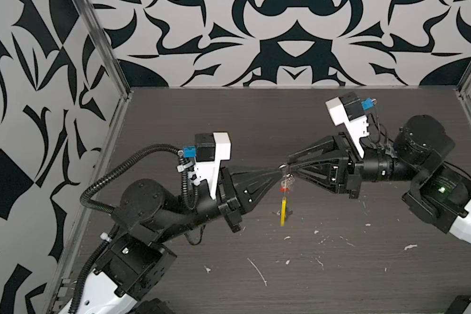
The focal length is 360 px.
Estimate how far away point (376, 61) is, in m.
1.197
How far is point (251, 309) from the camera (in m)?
0.802
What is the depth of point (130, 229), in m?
0.438
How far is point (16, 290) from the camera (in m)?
0.762
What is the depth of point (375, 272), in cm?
85.5
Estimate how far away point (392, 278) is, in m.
0.848
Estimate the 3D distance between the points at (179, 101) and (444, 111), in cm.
90.0
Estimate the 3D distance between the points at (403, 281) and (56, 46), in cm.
103.7
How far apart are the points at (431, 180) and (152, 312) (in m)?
0.552
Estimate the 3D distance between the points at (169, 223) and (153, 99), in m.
0.817
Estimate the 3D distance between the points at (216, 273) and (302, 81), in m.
0.686
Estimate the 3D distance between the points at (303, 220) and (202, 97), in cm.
54.3
